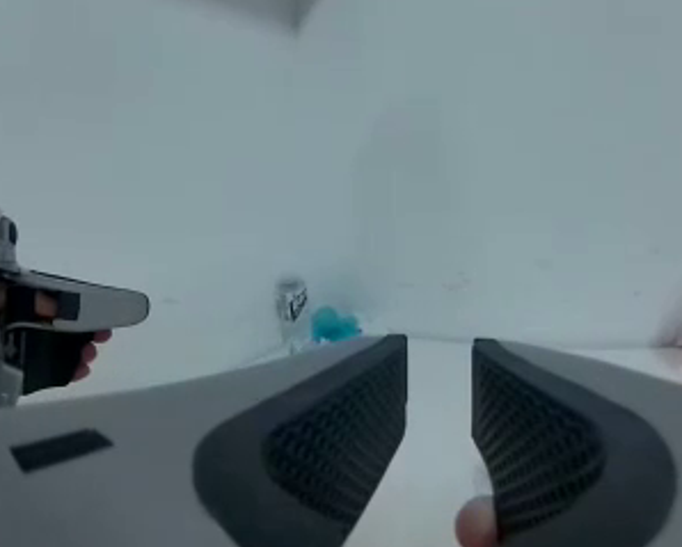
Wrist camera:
What depth does the camera see the spot at column 218, row 236 at?
(1) 76.7 centimeters
(2) 44.2 centimeters
(3) 25.5 centimeters
(4) 14.7 centimeters
(1) 76.7 centimeters
Is it the spot at column 374, row 433 or the spot at column 362, row 218 that's farther from the camera?
(1) the spot at column 362, row 218
(2) the spot at column 374, row 433
(1) the spot at column 362, row 218
Along the viewing direction, how far away is the spot at column 246, row 69?
(1) 76.2 centimeters
(2) 162.6 centimeters
(1) 76.2 centimeters
does the spot at column 600, row 53 exceed 20 centimeters in distance from the camera
(1) No
(2) Yes
(2) Yes
Say which is nearer to the lens: the spot at column 616, row 179 or the spot at column 326, row 136.
(1) the spot at column 326, row 136
(2) the spot at column 616, row 179
(2) the spot at column 616, row 179
